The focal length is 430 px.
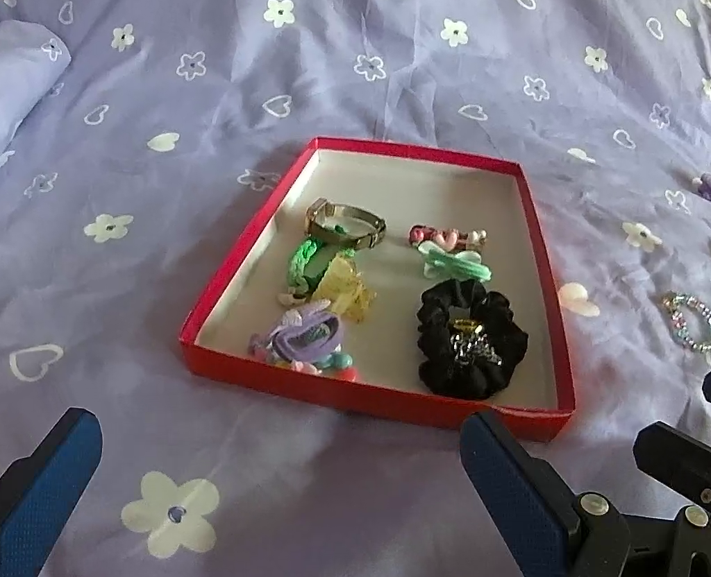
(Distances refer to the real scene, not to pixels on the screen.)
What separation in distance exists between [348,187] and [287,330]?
0.206 meters

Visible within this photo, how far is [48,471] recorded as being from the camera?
0.067 metres

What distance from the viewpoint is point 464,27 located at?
1.673 feet

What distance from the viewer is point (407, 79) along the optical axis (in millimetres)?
519

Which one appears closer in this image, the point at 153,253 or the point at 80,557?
the point at 80,557

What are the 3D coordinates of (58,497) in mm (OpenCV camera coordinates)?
(-63, 47, 69)

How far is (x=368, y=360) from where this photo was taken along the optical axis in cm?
24.1

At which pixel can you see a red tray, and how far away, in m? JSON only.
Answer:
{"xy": [225, 286], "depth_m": 0.261}

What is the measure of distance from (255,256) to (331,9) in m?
0.396

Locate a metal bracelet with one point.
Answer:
(344, 224)

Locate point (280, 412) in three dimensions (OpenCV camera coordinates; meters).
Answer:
(-0.037, 0.063, 0.208)

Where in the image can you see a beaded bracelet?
[693, 320]

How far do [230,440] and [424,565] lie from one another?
4.24 inches

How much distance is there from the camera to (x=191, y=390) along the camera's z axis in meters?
0.210

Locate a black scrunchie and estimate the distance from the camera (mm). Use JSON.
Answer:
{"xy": [471, 345], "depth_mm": 232}

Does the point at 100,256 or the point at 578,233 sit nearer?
the point at 100,256

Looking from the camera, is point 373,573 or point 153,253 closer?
point 373,573

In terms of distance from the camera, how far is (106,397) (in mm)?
197

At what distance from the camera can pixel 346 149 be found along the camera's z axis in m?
0.423

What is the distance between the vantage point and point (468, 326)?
24.5 cm

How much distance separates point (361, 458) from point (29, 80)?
615mm
